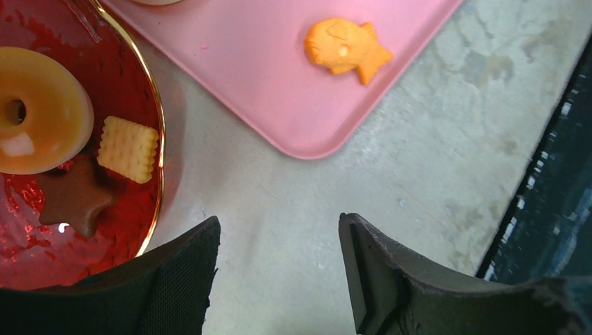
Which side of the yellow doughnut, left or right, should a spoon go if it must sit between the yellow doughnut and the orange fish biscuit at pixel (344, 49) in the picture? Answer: right
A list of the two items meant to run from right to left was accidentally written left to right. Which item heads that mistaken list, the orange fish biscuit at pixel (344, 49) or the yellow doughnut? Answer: the yellow doughnut
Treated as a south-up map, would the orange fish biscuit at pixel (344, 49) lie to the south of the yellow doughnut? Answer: yes
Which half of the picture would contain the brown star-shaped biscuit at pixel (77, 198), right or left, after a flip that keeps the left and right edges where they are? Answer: left
